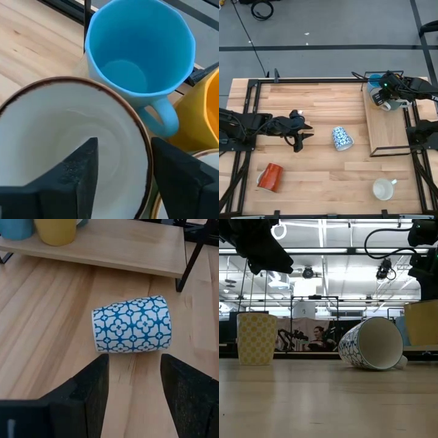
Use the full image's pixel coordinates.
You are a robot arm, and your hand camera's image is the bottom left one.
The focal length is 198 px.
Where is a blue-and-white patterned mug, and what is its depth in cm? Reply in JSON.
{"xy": [132, 333], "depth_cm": 26.6}
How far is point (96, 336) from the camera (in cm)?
27.0
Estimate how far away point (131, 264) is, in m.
0.392
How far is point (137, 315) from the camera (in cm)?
26.7
